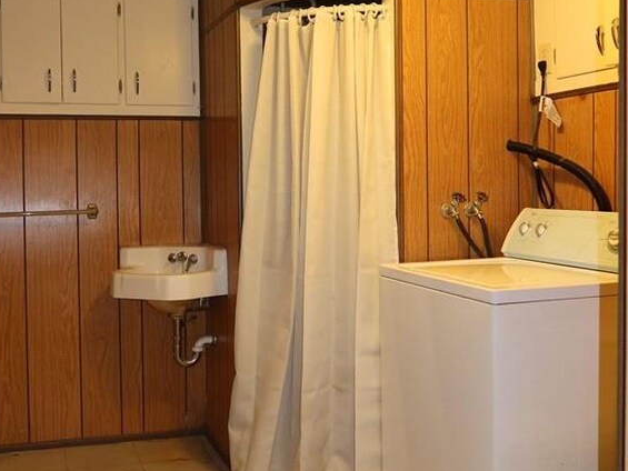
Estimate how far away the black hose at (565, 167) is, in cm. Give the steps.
Opposite edges: (508, 140), (611, 208)
Physical size ≈ 45.2 cm
Size in pixels = √((611 - 508)² + (208 - 140)²) = 123 px
Focal length ≈ 720 px
Distance from the camera = focal length · physical size / size in pixels = 720 · 45.2 / 123 = 264.6 cm
